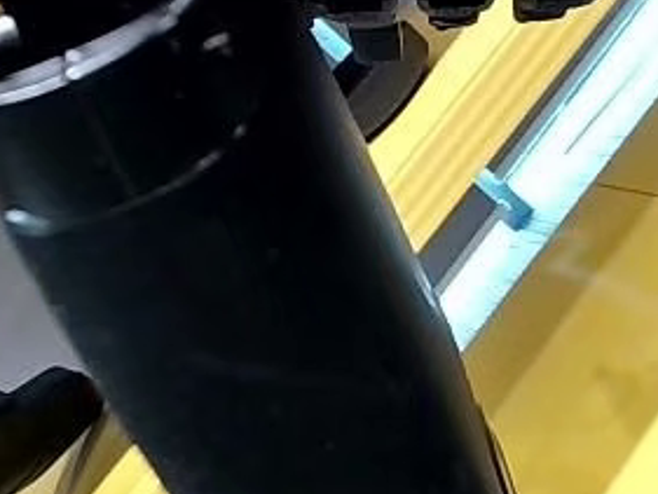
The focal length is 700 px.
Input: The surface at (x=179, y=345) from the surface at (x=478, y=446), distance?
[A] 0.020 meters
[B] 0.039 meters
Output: [B] 0.039 meters
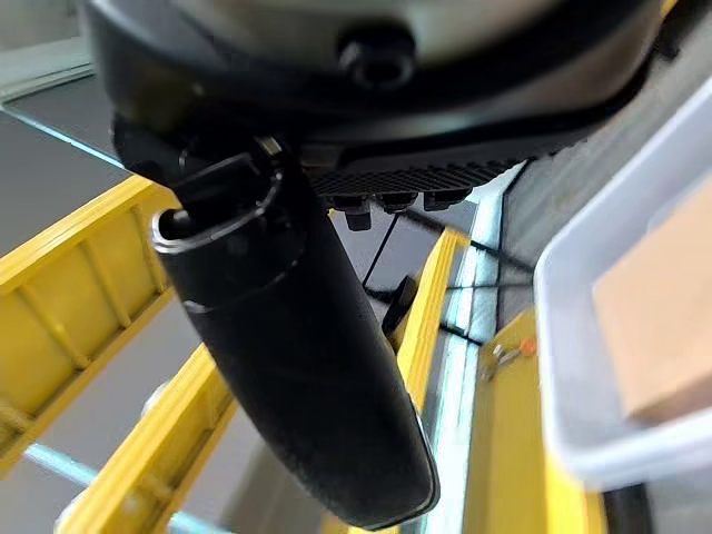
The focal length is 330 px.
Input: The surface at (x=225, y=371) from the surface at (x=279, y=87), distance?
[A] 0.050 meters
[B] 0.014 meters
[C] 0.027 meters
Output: [A] 0.050 meters
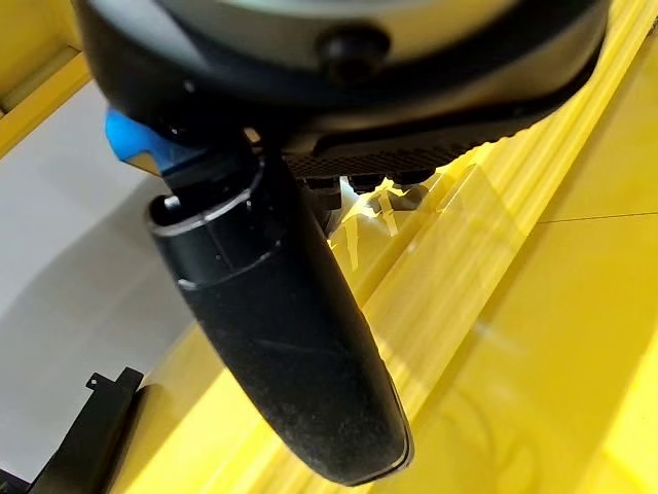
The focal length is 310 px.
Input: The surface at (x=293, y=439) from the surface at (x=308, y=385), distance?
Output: 0.016 meters
